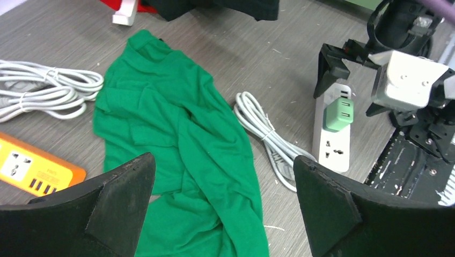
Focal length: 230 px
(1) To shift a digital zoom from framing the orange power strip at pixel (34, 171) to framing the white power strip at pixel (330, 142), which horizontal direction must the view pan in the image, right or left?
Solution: right
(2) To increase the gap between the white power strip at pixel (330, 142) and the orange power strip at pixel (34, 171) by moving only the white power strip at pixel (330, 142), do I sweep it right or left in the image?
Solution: right
